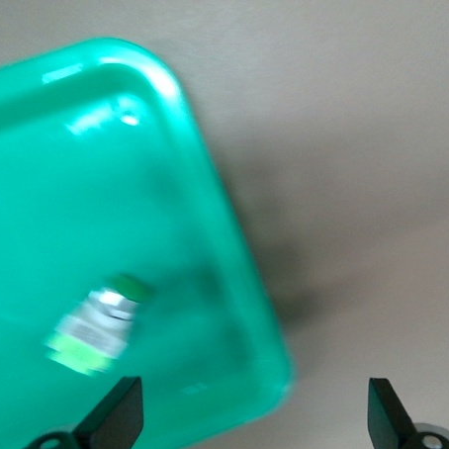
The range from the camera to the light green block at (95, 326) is 10 inches.
